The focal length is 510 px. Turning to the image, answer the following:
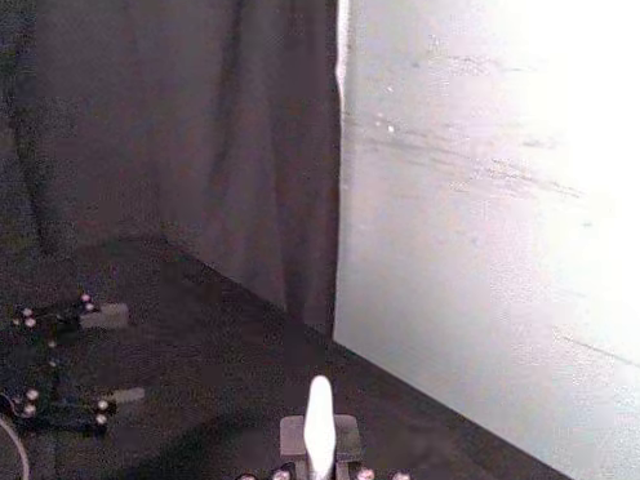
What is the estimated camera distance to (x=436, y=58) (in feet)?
2.38

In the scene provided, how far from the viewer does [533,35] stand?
2.077 ft

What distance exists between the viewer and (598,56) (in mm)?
593

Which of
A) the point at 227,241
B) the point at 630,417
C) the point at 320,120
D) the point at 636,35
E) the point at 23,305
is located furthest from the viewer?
the point at 227,241

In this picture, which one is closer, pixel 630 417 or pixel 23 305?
pixel 23 305

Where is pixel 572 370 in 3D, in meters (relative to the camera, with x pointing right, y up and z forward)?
(0.338, -0.177, 0.706)

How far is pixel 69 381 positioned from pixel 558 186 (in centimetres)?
61.1

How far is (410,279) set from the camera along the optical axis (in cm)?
85.6

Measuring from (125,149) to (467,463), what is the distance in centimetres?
63.4

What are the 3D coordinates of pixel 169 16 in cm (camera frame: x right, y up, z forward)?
(-21.8, 32.5, 72.0)

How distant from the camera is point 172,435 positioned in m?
0.43

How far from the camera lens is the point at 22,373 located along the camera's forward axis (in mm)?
314

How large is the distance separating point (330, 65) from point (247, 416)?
1.871 ft

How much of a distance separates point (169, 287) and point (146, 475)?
0.31 metres

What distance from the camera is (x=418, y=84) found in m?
0.76

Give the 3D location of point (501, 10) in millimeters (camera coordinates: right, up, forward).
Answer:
(225, 287, 650)

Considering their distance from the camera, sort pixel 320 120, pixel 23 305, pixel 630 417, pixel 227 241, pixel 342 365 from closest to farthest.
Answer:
pixel 342 365, pixel 23 305, pixel 630 417, pixel 320 120, pixel 227 241

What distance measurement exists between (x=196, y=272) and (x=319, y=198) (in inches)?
10.37

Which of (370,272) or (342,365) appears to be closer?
(342,365)

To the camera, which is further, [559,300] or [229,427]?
[559,300]

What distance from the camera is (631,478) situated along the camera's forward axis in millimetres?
688

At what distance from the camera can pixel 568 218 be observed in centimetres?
65.9

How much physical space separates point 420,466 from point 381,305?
0.51 m
